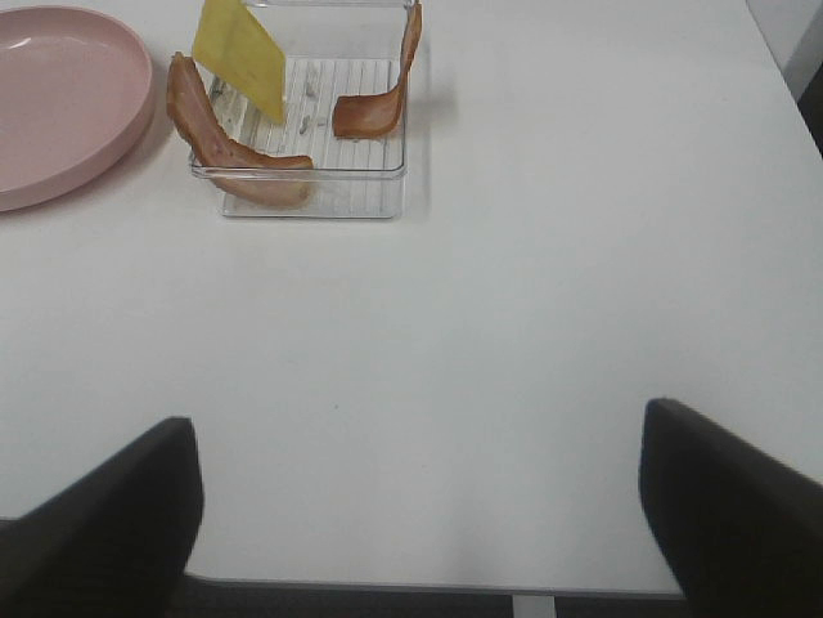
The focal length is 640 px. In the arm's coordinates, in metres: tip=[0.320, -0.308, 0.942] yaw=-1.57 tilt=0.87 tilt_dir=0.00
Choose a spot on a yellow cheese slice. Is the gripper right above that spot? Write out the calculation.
Yellow cheese slice: pixel (235, 48)
Spot straight below the gripper: (398, 567)
Offset right in the image ~ -0.115 m
Offset up in the image ~ 0.334 m
Image right, in the arm's axes = (cos(yaw), sin(yaw)) = (cos(-1.57), sin(-1.57)) = (0.001, -1.000)
Image up, in the arm's axes = (-sin(yaw), cos(yaw)) = (1.000, 0.001)
Move = offset right * image right + offset up * image up = -0.115 * (0.001, -1.000) + 0.334 * (1.000, 0.001) = (0.334, 0.115) m
Target = tip + move = (0.320, -0.308) + (0.334, 0.115) = (0.654, -0.193) m
Length of the move = sqrt(0.334**2 + 0.115**2) = 0.353 m
Lined up (within 0.02 m)? 0.353 >= 0.02, so no
